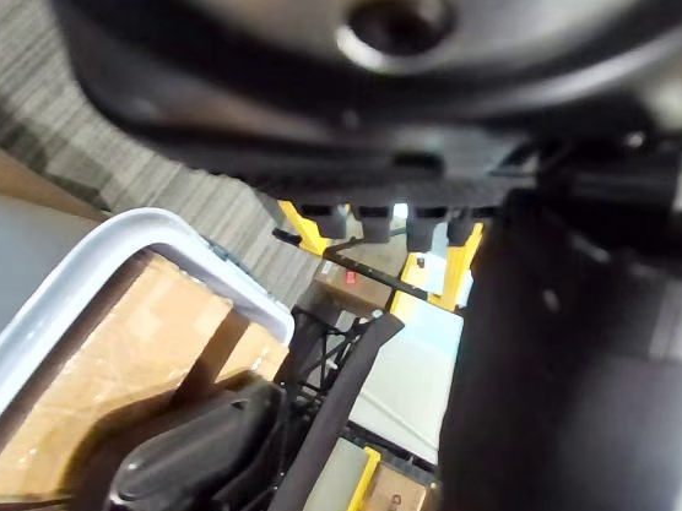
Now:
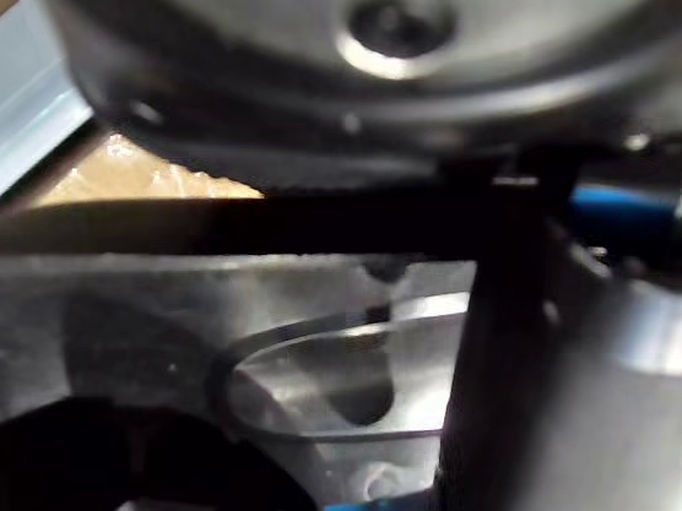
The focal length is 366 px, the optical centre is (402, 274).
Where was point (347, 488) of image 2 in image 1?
out of view
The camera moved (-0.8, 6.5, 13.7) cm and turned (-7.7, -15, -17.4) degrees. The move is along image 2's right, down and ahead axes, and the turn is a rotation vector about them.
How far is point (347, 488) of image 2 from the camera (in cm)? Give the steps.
Match in image 1: out of view, so can't triangulate
Depth ≈ 10.1 cm
